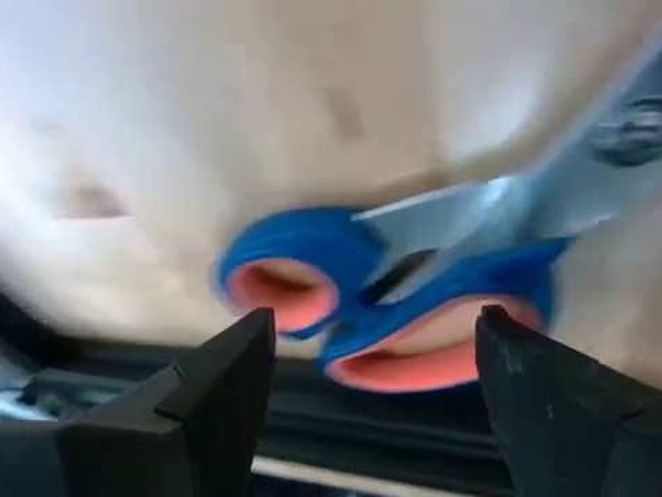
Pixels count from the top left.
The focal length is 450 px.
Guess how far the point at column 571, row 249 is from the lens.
Approx. 100 millimeters

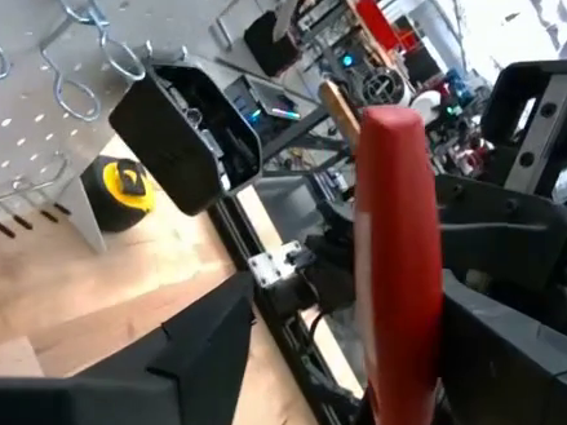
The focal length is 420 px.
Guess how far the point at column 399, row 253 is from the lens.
Approx. 82 millimeters

